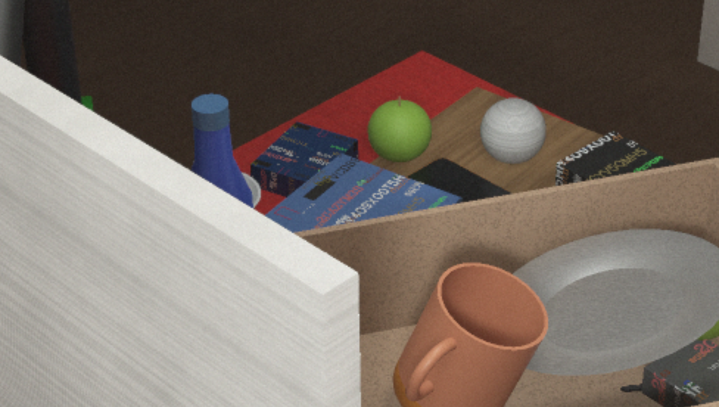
Prompt: Give an estimate of the distance between the plate at (626, 298) and the ball at (513, 130).
Response: 0.33 m

Prompt: the box at (299, 157) or the spot at (622, 251) nearer to camera
Response: the spot at (622, 251)

Prompt: Going by depth from the camera, is the plate at (626, 298) the nearer one relative to the spot at (404, 168)? True or false?
Response: true

Prompt: Is the mug at (466, 362) more distant from the camera than 0.77 m? True or false?
Response: true

Prompt: What's the camera's distance to the ball at (513, 130)?
Response: 1.73 m

Prompt: Find the depth of the spot at (657, 183).
Response: 1.54 m

Prompt: How far does the spot at (622, 251) sit from the spot at (511, 180)?
Response: 0.27 m

Prompt: Is it the spot at (511, 180) or the spot at (668, 280) that's farther from the camera?
Response: the spot at (511, 180)

